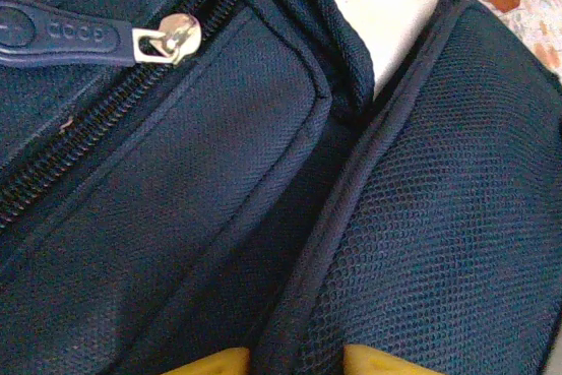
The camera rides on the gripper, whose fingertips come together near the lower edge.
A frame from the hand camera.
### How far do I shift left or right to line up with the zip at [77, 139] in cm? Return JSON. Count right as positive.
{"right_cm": -5.4}

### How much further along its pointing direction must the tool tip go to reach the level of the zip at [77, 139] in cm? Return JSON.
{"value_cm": 2.6}

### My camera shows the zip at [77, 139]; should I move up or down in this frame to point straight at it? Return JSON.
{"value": "up"}

